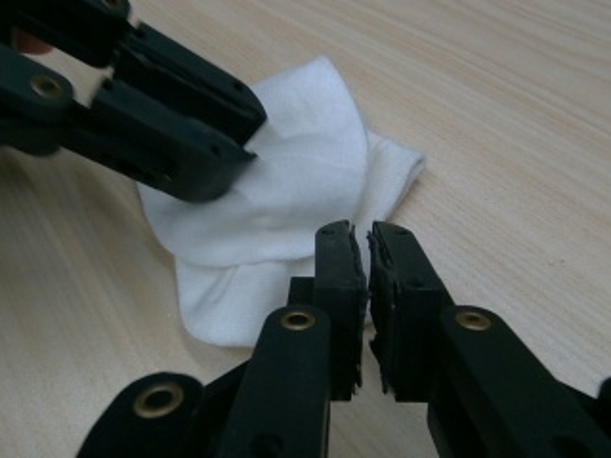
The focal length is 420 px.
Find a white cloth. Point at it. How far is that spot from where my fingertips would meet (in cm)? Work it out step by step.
Where the fingertips would meet: pixel (356, 252), depth ≈ 11.2 cm
White cloth: pixel (331, 174), depth ≈ 11.6 cm
Forward = object depth - fingertip depth = 11.6 - 11.2 = 0.4 cm
Right of the fingertips ≈ -0.7 cm
Down from the fingertips ≈ -2.2 cm
Total distance = √(forward² + right² + down²) = √(0.4² + (-0.7)² + (-2.2)²) = 2.3 cm
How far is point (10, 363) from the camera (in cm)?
12.5
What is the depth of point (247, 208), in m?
0.124
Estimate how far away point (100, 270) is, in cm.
13.9
